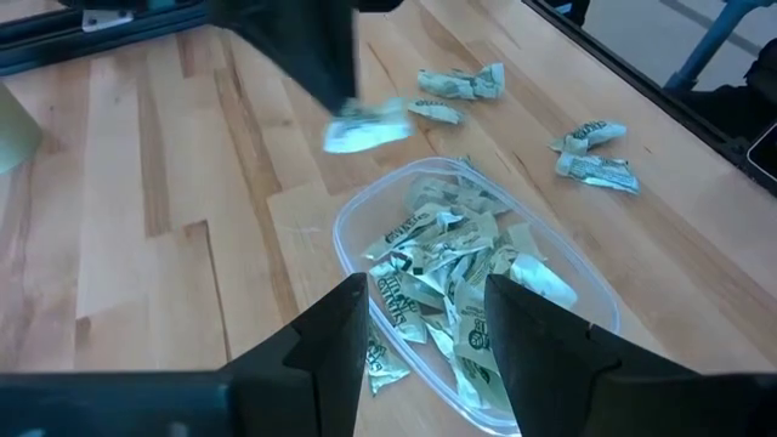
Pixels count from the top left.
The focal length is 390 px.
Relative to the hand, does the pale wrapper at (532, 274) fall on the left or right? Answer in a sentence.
To reach the pale wrapper at (532, 274), the hand has to go right.
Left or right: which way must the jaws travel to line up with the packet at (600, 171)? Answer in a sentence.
Relative to my fingers, the packet at (600, 171) is on my right.
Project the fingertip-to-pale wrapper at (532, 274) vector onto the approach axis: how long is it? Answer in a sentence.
Counting only the direction the gripper points, the pale wrapper at (532, 274) is ahead of the jaw tips by 71 mm.
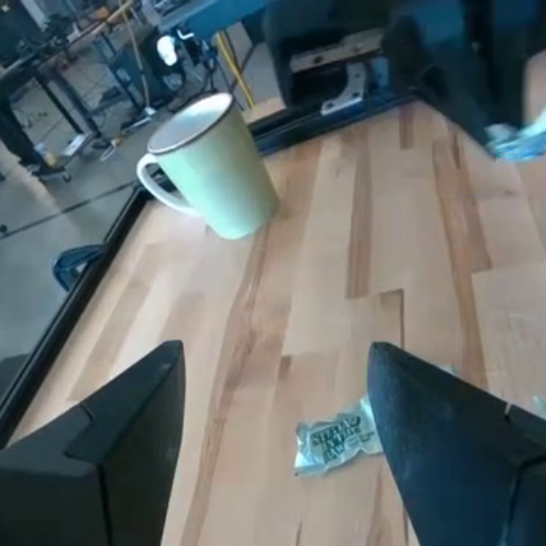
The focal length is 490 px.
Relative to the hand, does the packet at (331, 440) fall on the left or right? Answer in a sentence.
To reach the packet at (331, 440), the hand has to go right.
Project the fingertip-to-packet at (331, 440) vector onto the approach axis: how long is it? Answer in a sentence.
Counting only the direction the gripper points, the packet at (331, 440) is ahead of the jaw tips by 130 mm.
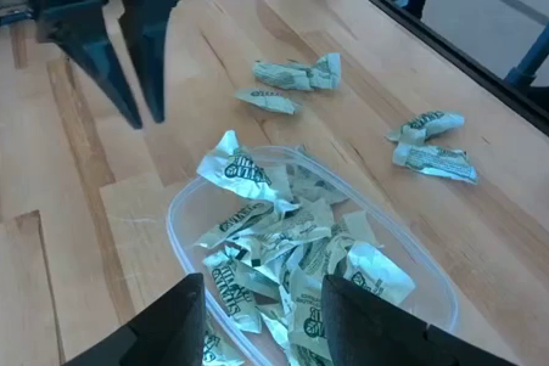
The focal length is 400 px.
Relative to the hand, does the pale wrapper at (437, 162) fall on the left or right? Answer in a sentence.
To reach the pale wrapper at (437, 162), the hand has to go right.
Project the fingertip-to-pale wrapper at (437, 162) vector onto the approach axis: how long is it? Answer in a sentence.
Counting only the direction the gripper points, the pale wrapper at (437, 162) is ahead of the jaw tips by 169 mm.
